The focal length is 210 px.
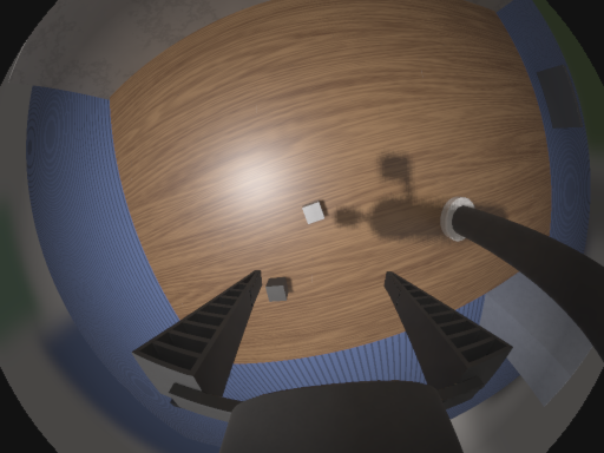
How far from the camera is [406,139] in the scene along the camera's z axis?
31.7 cm

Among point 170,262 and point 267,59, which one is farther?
point 170,262

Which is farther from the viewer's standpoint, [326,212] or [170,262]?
[170,262]

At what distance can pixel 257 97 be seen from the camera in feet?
1.022

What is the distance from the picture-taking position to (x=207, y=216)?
370 millimetres

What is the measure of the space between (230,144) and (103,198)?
173.8cm

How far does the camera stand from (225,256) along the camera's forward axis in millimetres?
388

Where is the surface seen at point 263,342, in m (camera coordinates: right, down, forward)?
(-0.093, 0.282, 0.442)

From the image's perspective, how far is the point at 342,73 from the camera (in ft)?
0.962

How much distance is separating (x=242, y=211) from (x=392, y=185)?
273 millimetres

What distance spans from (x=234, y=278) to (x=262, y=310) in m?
0.093

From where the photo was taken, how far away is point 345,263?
0.380 meters

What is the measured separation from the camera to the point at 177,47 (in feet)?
0.911

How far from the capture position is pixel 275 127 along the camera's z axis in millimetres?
325

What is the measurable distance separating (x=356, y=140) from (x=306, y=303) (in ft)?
1.072

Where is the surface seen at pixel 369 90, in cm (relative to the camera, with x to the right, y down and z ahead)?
(12.0, -24.2, 29.8)
